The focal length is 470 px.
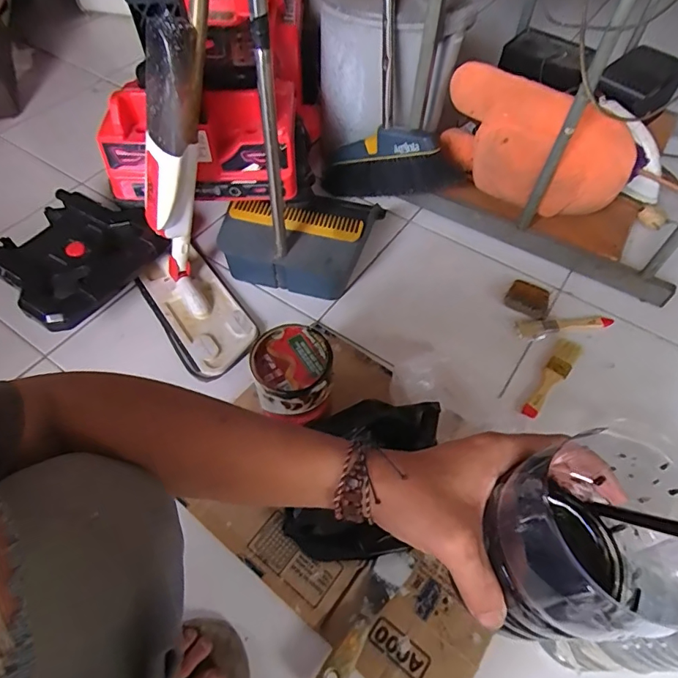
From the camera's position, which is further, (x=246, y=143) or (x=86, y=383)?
(x=246, y=143)

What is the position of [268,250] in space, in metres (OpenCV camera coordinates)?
(-0.111, -0.139, 0.741)

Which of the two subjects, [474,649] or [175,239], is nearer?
[474,649]

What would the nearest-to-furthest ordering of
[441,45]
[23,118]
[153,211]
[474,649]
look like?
[474,649] < [153,211] < [441,45] < [23,118]

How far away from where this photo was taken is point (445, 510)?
0.796 feet

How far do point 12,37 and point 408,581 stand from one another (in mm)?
1519

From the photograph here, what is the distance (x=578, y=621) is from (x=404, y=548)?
347 mm

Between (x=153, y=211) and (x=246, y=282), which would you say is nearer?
(x=153, y=211)

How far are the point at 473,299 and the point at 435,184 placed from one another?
0.769 feet

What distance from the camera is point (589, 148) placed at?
0.739 meters

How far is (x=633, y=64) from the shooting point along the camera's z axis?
3.325 feet

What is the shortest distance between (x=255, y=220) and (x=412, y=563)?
22.18 inches

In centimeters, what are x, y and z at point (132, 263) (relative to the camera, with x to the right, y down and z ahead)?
(-33.4, -12.3, 76.3)

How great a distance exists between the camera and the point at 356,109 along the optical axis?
0.876 m

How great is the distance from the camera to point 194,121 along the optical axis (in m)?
0.619

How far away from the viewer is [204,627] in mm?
520

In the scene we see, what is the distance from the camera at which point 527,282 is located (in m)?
0.809

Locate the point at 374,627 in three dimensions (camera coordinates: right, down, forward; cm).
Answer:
(3.9, 31.4, 52.2)

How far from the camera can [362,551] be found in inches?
21.92

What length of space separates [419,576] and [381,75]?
74.9 cm

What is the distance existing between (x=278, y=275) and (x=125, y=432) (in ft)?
1.750

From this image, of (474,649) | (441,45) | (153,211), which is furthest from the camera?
(441,45)

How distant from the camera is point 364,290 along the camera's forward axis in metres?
0.813
